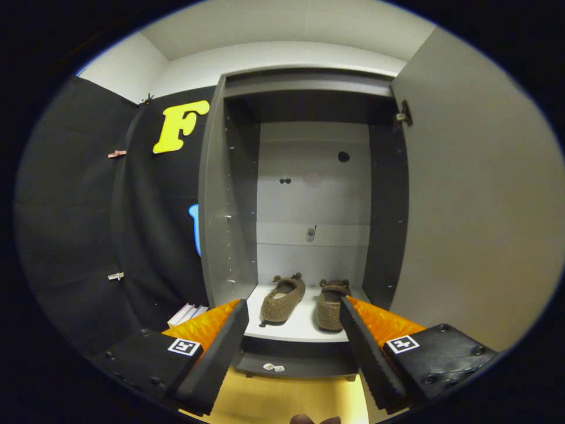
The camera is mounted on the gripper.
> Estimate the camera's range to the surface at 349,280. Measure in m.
0.567 m.
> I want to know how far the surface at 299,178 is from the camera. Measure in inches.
22.7 in.
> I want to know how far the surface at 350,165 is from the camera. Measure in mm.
549 mm.
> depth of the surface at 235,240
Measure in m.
0.460 m.
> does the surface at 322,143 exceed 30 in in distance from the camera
No.
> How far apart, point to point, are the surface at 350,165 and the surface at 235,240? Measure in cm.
41.3 cm.
